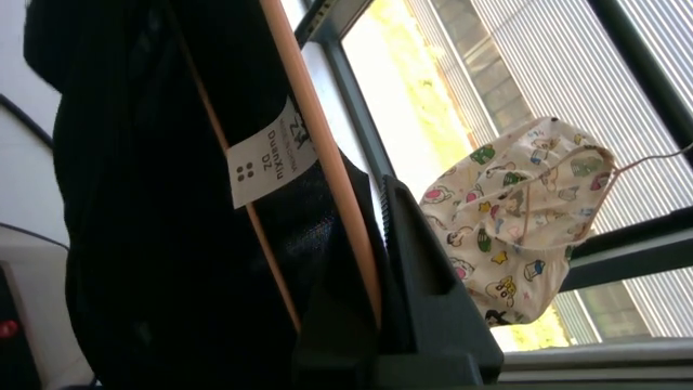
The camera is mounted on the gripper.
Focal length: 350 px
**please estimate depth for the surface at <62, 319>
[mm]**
619 millimetres

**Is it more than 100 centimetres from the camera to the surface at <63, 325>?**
no

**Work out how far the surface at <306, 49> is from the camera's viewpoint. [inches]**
47.7 inches

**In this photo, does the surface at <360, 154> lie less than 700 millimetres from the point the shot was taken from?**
no

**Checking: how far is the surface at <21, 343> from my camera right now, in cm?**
57.0 centimetres

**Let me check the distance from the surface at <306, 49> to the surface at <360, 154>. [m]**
0.416 metres

